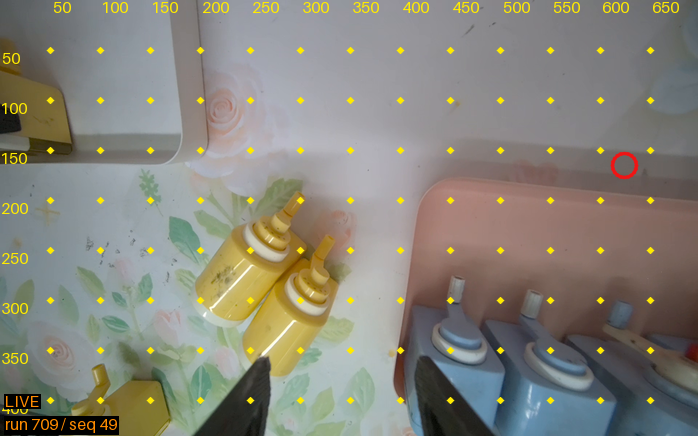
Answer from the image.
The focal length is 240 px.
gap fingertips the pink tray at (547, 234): 212 mm
